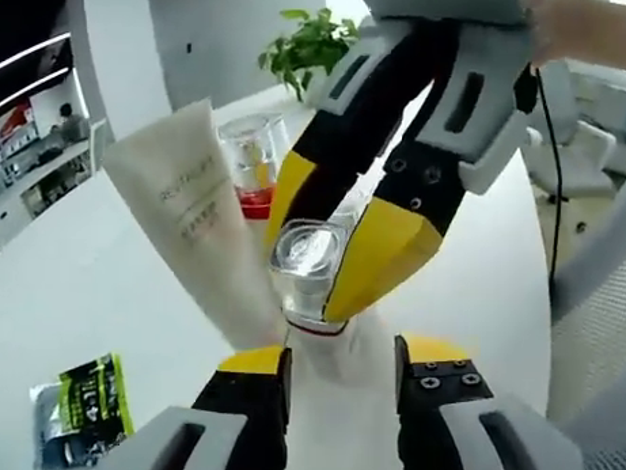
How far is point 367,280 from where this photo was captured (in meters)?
0.089

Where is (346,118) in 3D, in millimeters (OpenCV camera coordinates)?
(13, -47, 109)

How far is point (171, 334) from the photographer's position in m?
0.244

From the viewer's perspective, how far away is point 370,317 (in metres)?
0.231

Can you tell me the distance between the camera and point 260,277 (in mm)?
154

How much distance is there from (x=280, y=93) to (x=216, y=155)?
130.2 cm

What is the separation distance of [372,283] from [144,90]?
10.082 feet

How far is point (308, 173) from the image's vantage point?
0.113 metres

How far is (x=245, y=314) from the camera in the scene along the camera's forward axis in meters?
0.147

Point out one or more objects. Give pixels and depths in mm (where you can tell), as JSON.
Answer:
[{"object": "small clear-capped jar", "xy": [313, 275]}, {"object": "green-and-black sachet", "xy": [84, 408]}, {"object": "white tabletop", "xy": [54, 302]}, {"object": "pale tube", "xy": [197, 227], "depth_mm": 116}]

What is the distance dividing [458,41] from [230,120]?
3.219 ft

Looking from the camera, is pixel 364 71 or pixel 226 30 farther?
pixel 226 30

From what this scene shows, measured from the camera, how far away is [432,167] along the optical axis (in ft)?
0.265

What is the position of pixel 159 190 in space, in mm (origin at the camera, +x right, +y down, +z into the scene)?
(-59, -16, 99)

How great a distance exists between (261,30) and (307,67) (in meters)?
2.061

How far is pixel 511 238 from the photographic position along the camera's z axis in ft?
0.852
